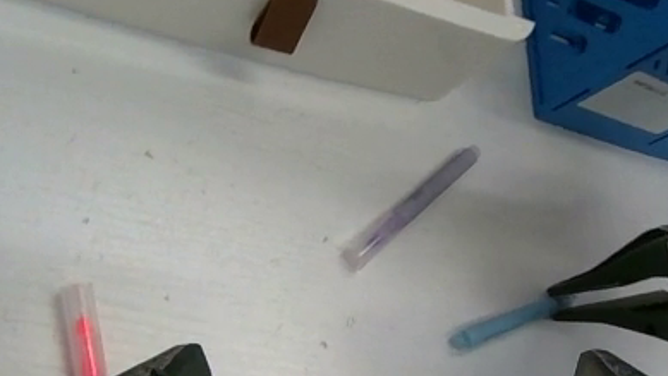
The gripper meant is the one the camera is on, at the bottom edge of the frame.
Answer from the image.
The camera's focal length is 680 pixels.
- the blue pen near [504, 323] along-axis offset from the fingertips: 15.7 cm
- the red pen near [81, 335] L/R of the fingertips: Left
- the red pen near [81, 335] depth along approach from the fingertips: 7.5 cm
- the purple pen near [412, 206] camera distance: 38.3 cm
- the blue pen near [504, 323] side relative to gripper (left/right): Right
